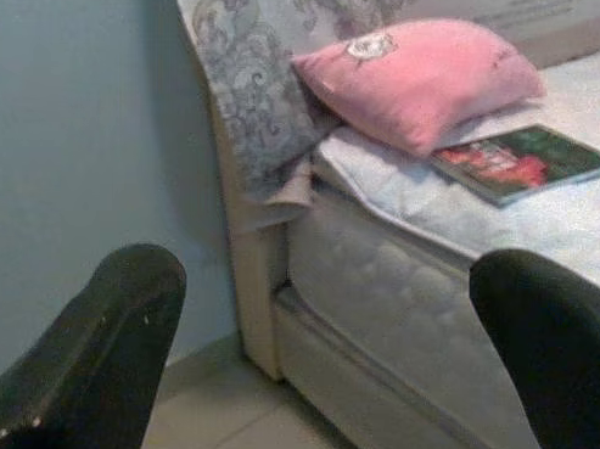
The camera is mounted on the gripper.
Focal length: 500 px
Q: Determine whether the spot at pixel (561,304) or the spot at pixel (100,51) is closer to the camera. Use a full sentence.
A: Comparing the spot at pixel (561,304) with the spot at pixel (100,51), the nearer to the camera is the spot at pixel (561,304).
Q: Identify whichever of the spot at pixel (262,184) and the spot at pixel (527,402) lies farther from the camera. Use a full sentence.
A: Of the pair the spot at pixel (262,184) and the spot at pixel (527,402), the one farther out is the spot at pixel (262,184).
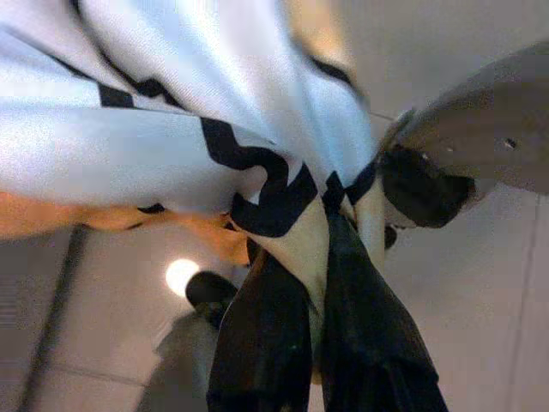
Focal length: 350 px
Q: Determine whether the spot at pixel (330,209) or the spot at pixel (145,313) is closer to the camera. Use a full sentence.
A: Comparing the spot at pixel (330,209) with the spot at pixel (145,313), the nearer to the camera is the spot at pixel (330,209).
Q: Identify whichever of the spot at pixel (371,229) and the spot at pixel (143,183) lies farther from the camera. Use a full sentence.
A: Of the pair the spot at pixel (371,229) and the spot at pixel (143,183), the one farther out is the spot at pixel (371,229).
